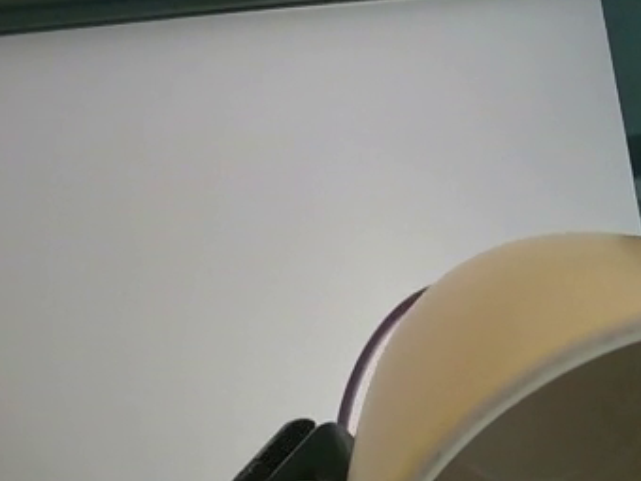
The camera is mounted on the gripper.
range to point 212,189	75.8 cm
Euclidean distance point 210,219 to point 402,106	24.4 cm
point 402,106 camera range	81.1 cm
